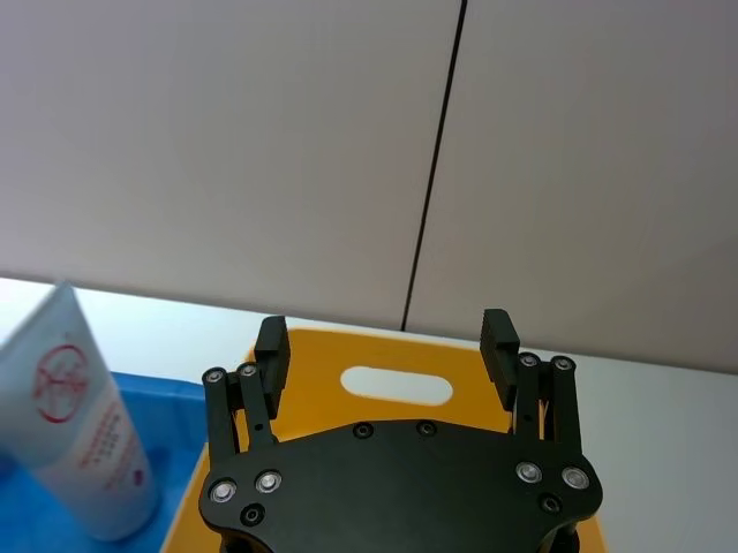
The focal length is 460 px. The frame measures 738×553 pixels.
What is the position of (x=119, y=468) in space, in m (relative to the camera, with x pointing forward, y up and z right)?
(0.256, -0.111, -0.143)

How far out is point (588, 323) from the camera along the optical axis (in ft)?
1.497

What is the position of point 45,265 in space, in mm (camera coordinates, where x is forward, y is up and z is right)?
(463, 9, -336)

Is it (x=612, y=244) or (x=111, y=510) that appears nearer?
(x=111, y=510)

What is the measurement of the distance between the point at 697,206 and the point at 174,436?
445 millimetres

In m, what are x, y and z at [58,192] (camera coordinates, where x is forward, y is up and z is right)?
(0.413, 0.075, -0.288)

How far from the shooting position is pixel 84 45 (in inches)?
13.22

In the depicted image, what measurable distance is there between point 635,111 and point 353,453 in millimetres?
342

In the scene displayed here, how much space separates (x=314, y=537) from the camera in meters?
0.094

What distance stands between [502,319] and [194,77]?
305 millimetres

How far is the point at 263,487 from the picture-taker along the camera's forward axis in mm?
106

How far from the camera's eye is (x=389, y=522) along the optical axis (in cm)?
9.8

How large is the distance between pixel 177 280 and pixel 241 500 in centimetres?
39.8

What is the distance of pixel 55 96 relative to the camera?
1.182 ft

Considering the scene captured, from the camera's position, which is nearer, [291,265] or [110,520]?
[110,520]

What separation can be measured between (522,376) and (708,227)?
34.4 centimetres

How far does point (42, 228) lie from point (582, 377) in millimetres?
543

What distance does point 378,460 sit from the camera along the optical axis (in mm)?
111

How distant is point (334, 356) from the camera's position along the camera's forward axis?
277 millimetres

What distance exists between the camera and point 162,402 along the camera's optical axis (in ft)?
0.935

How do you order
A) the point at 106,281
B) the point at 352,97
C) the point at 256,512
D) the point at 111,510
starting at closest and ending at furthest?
the point at 256,512 → the point at 111,510 → the point at 352,97 → the point at 106,281

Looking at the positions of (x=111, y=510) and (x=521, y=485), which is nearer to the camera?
(x=521, y=485)

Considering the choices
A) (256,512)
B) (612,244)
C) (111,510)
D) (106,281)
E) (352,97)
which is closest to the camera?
(256,512)
